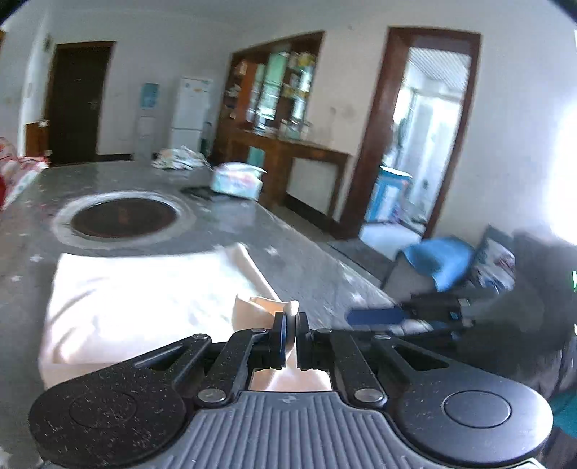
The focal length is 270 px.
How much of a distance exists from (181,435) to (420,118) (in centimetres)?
426.8

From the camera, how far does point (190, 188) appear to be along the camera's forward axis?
0.678m

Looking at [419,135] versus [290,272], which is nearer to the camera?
[290,272]

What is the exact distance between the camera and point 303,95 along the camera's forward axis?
2.756 metres

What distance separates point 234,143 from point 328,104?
0.977 meters

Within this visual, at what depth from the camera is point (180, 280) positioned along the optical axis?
0.326 metres

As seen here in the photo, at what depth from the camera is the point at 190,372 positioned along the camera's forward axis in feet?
0.232

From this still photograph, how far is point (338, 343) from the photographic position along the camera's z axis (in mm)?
94

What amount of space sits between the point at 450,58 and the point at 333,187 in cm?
220.0

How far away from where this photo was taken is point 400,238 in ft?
9.827

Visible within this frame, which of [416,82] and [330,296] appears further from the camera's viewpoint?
[416,82]

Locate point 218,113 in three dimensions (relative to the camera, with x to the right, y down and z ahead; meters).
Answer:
(-1.248, -2.427, 4.075)

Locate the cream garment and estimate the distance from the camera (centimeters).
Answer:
[144, 299], 27.4 centimeters

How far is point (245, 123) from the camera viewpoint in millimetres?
3901

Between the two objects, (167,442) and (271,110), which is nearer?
(167,442)

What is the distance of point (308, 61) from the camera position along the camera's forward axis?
243.1 centimetres

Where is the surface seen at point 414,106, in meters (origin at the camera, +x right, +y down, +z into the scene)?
(1.782, -2.128, 3.161)

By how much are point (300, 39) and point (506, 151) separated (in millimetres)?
2578
